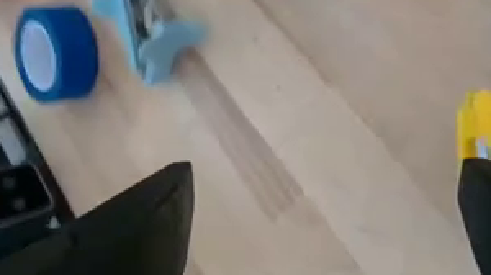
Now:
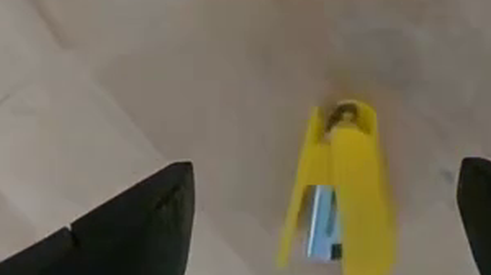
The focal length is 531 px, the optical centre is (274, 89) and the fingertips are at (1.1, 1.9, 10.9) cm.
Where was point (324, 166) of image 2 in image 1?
[473, 122]
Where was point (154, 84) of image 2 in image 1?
[379, 95]
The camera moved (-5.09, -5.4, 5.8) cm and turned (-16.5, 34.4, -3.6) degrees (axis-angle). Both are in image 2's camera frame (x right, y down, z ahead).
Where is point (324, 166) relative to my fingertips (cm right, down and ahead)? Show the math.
In image 1: (473, 122)
Lens distortion: small
Corrected for the turn = (473, 122) rotated by (16.5, -34.4, 3.6) degrees = (144, -34)
Parallax in y = -34 − 166 = -200 px
Pixels from centre = -34 − 89 = -123 px
Depth = (focal length × move down − pixels from centre × move ahead) ÷ parallax = (531 × (-5.4) − (-123) × 5.8) ÷ (-200) = (-2867.4 − (-713.4)) ÷ (-200) = -2154 ÷ (-200) = 10.8 cm
Right of the camera = (x − centre x) × depth ÷ focal length = (324 − 274) × 10.8 ÷ 531 = 1.0 cm
Down from the camera = (y − centre y) × depth ÷ focal length = (166 − 89) × 10.8 ÷ 531 = 1.6 cm
Offset = (right, down, depth) − fingertips = (1.0, 1.6, 10.8) − (1.1, 1.9, 10.9) = (-0.1, -0.3, -0.1) cm
If I closed now, would that point be between the fingertips? yes
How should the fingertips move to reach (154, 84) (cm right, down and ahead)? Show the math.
In image 1: (379, 95)
Lens distortion: small
Corrected for the turn = (379, 95) rotated by (16.5, -34.4, 3.6) degrees = (46, -76)
Parallax in y = -76 − 84 = -160 px
Pixels from centre = -76 − 89 = -165 px
Depth = (focal length × move down − pixels from centre × move ahead) ÷ parallax = (531 × (-5.4) − (-165) × 5.8) ÷ (-160) = (-2867.4 − (-957)) ÷ (-160) = -1910.4 ÷ (-160) = 11.9 cm
Right of the camera = (x − centre x) × depth ÷ focal length = (154 − 274) × 11.9 ÷ 531 = -2.7 cm
Down from the camera = (y − centre y) × depth ÷ focal length = (84 − 89) × 11.9 ÷ 531 = -0.1 cm
Offset = (right, down, depth) − fingertips = (-2.7, -0.1, 11.9) − (1.1, 1.9, 10.9) = (-3.8, -2.0, 1.0) cm
If I closed now, would that point be between the fingertips? no
